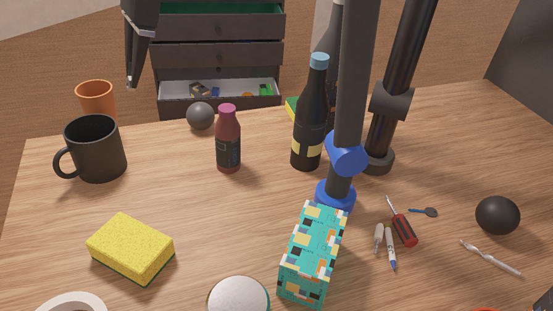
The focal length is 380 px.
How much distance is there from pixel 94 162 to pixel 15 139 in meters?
1.522

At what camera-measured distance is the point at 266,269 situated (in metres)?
0.568

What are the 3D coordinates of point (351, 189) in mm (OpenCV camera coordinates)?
(131, 60, 658)

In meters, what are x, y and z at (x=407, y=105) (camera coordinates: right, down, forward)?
(0.219, -0.085, 0.631)

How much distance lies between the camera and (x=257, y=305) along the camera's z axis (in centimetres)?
48.8

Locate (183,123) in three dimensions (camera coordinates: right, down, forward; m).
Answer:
(-0.205, -0.070, 0.830)

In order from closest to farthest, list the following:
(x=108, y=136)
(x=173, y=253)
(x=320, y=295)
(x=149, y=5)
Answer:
1. (x=149, y=5)
2. (x=320, y=295)
3. (x=173, y=253)
4. (x=108, y=136)

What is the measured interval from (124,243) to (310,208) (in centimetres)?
27.5

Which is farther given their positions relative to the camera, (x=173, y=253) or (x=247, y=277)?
(x=173, y=253)

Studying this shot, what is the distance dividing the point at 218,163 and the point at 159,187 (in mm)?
115

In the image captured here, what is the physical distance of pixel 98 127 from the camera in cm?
69.8

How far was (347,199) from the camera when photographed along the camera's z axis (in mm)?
640

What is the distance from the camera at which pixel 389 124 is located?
673mm

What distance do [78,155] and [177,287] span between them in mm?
289

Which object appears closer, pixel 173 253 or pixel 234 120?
pixel 173 253

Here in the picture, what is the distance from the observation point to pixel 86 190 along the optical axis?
66.5cm

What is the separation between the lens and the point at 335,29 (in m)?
0.669

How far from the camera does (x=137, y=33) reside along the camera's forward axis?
400 millimetres

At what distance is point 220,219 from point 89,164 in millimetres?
247

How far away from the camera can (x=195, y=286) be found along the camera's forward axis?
541mm

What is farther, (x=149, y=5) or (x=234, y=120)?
(x=234, y=120)

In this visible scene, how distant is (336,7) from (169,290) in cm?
52.9

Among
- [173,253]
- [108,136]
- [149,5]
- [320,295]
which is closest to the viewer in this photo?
[149,5]
